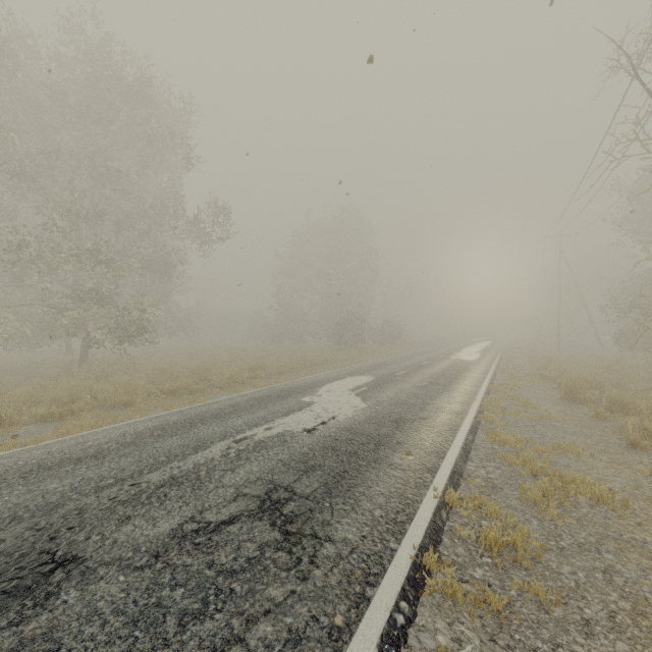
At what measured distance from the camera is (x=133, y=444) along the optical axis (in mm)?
6211

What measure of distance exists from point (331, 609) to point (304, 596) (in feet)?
0.85

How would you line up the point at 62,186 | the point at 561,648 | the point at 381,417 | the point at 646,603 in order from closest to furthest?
the point at 561,648
the point at 646,603
the point at 381,417
the point at 62,186

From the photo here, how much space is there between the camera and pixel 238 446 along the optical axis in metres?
6.03

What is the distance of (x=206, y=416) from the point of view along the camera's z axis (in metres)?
8.25

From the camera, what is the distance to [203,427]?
23.7ft

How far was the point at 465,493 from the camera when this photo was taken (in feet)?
15.8

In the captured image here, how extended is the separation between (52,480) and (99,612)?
3.08 m

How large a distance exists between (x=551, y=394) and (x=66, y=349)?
100 feet

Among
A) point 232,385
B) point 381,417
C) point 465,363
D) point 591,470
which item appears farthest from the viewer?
point 465,363

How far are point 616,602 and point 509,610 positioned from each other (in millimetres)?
1029

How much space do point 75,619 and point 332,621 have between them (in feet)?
6.50

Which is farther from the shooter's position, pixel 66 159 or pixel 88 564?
pixel 66 159

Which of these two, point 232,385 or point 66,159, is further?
point 66,159

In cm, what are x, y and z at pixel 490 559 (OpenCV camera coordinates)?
(177, 252, 351)

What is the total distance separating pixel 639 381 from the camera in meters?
13.0

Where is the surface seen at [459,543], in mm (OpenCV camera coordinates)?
(1536, 2494, 3738)

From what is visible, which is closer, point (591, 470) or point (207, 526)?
point (207, 526)

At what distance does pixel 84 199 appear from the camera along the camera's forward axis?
1568 cm

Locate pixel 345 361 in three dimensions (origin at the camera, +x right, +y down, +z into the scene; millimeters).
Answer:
(1354, 2395, 22219)

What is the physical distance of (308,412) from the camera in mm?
8445
